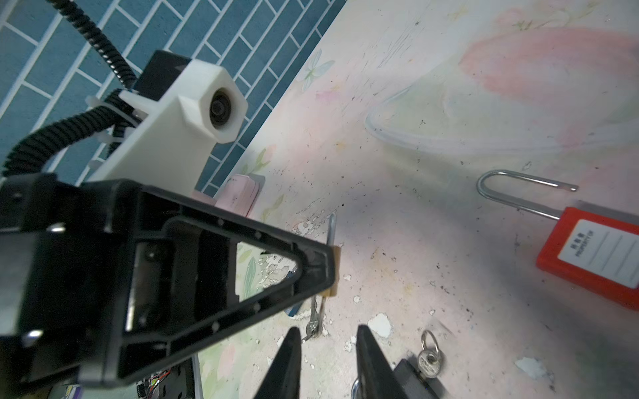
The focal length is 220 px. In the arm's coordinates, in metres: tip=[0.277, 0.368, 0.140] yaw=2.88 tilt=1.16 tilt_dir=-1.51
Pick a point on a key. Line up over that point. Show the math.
Key: pixel (429, 358)
Spot straight below the gripper: (416, 351)
Gap right in the picture ≈ 0.010 m
Gap up in the picture ≈ -0.005 m
Picture right, in the arm's axes = (cos(yaw), sin(yaw)) = (cos(2.88), sin(2.88)) = (-0.966, 0.259)
Picture up, in the arm's axes = (-sin(yaw), cos(yaw)) = (-0.259, -0.966)
Move = gap right * picture right + gap up * picture up = 0.010 * (-0.966, 0.259) + (-0.005) * (-0.259, -0.966) = (-0.008, 0.007) m
Goal = tip + move = (0.277, 0.368) + (-0.008, 0.007) = (0.269, 0.375) m
Distance to move = sqrt((-0.008)^2 + 0.007^2) = 0.011 m
Lined up to begin with (within 0.02 m)? 0.011 < 0.02, so yes
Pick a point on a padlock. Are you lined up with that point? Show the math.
Padlock: pixel (589, 252)
Spot straight below the gripper: (416, 351)
Gap right in the picture ≈ 0.116 m
Gap up in the picture ≈ 0.041 m
Picture right, in the arm's axes = (cos(yaw), sin(yaw)) = (cos(2.88), sin(2.88)) = (-0.966, 0.259)
Picture up, in the arm's axes = (-sin(yaw), cos(yaw)) = (-0.259, -0.966)
Move = gap right * picture right + gap up * picture up = 0.116 * (-0.966, 0.259) + 0.041 * (-0.259, -0.966) = (-0.123, -0.010) m
Goal = tip + move = (0.277, 0.368) + (-0.123, -0.010) = (0.154, 0.358) m
Distance to move = sqrt((-0.123)^2 + (-0.010)^2) = 0.123 m
Lined up (within 0.02 m)? 0.123 >= 0.02, so no
